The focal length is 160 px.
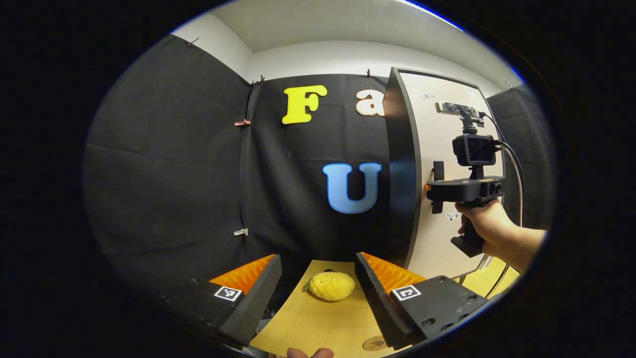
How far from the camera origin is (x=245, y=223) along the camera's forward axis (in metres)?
0.871

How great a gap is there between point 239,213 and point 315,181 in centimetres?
50.3

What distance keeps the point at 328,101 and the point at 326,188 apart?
60.5 centimetres

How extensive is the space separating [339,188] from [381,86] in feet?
2.790

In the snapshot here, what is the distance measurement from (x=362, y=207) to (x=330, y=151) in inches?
15.44

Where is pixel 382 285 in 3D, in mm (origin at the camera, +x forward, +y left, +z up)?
(78, -44, -80)

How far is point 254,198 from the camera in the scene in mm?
890

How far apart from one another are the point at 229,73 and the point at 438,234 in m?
1.302

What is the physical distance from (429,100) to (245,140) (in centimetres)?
95.3

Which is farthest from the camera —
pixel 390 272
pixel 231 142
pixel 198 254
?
pixel 231 142

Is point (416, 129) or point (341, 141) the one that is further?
point (341, 141)

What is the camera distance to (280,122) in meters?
0.890

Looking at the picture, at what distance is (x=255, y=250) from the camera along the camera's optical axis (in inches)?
35.13

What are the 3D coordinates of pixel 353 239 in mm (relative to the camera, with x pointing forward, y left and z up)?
(855, -208, -393)

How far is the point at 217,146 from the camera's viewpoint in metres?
0.684

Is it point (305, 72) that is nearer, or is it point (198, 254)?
point (198, 254)

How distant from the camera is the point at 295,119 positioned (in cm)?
88.3

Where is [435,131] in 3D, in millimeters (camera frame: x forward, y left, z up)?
(319, -316, 151)

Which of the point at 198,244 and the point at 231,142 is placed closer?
the point at 198,244

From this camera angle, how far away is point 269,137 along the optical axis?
891mm

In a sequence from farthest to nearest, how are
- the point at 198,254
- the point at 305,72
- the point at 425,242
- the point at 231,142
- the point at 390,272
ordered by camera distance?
the point at 305,72
the point at 231,142
the point at 198,254
the point at 425,242
the point at 390,272

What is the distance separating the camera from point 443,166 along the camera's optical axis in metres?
0.294

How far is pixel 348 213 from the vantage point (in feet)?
2.820
